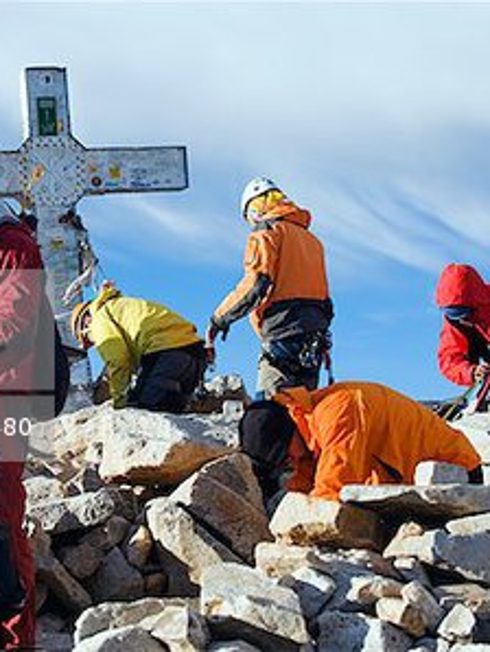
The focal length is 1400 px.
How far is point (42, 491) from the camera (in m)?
8.309
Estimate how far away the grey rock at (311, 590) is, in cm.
603.9
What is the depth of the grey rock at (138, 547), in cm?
743.8
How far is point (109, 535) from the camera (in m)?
7.488
